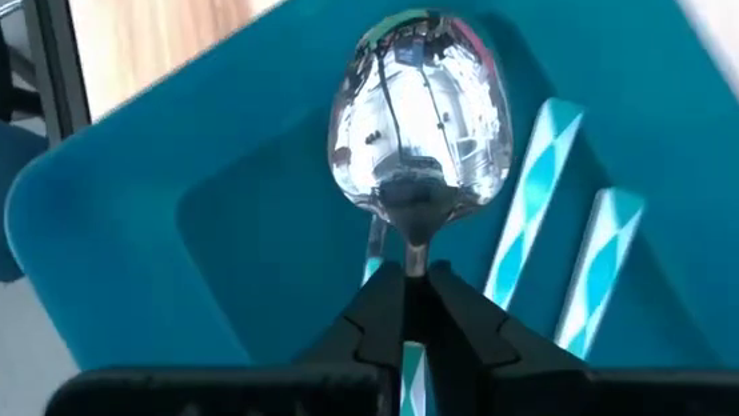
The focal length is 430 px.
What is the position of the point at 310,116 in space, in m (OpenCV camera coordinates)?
(-0.024, -0.038, 0.178)

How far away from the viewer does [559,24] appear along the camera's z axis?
6.24 inches

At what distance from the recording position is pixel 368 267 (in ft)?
0.570

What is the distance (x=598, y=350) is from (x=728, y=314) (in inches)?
1.72

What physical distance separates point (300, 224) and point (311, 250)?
0.011 meters

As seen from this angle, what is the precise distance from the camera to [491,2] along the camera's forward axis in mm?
168

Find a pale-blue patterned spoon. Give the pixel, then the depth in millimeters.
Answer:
[420, 116], 92 millimeters

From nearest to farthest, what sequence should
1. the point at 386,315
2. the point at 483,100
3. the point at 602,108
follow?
the point at 386,315
the point at 483,100
the point at 602,108

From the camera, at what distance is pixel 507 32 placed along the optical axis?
0.555 feet

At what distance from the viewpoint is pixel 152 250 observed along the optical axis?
0.175 metres

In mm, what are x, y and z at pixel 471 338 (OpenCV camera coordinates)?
(16, 20, 66)

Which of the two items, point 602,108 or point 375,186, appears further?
point 602,108

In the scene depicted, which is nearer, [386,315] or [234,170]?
[386,315]

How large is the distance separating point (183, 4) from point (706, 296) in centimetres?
23.8

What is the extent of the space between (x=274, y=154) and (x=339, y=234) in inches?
1.69

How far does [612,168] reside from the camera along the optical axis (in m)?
0.163

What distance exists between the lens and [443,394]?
7.8 cm

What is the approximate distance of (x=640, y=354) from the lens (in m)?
0.162
